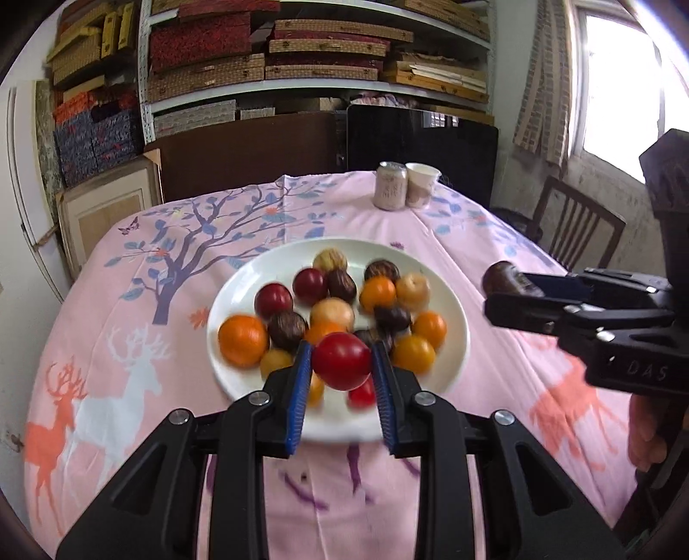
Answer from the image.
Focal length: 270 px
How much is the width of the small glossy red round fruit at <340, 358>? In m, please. 0.029 meters.
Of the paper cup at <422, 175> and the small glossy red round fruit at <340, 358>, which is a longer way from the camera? The paper cup.
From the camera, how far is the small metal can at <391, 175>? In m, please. 0.475 meters.
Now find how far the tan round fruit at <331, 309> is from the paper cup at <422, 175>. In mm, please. 374 millimeters.
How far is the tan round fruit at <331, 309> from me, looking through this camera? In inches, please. 9.8 inches.
